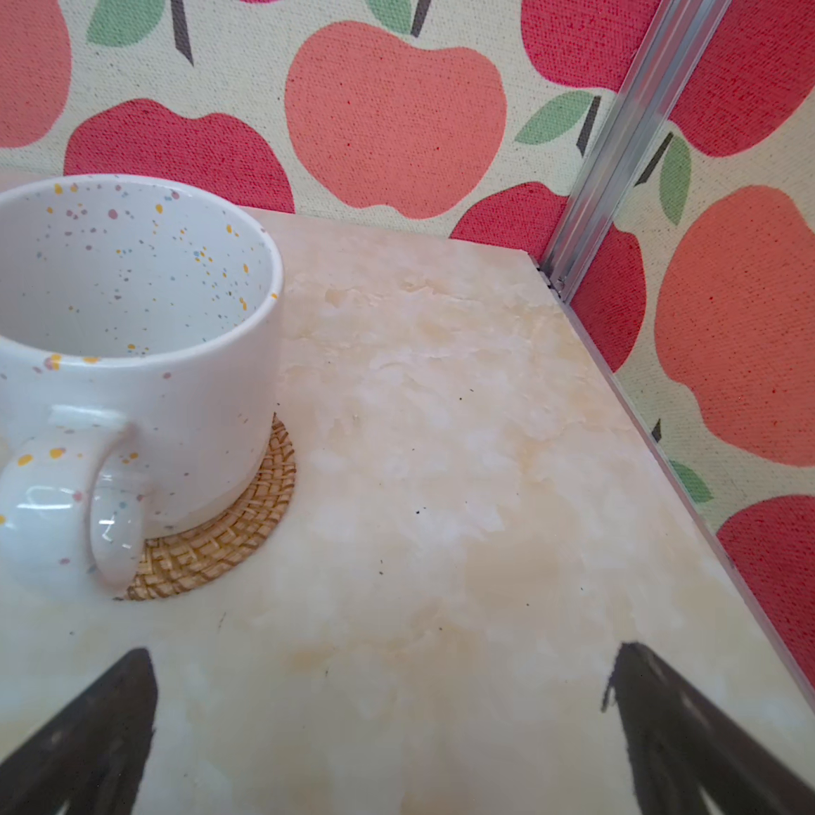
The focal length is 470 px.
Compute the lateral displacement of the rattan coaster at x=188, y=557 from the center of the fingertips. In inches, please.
2.9 inches to the left, approximately.
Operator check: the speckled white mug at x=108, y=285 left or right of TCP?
It's left for the speckled white mug at x=108, y=285.
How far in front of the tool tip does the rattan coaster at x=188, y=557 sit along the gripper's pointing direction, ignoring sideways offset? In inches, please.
3.0 inches more.
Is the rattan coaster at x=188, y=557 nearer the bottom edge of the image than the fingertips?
No.
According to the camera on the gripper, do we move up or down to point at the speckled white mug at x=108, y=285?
Looks like up.
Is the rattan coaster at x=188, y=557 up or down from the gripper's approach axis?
The gripper should go down.
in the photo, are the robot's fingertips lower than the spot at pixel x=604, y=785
No.
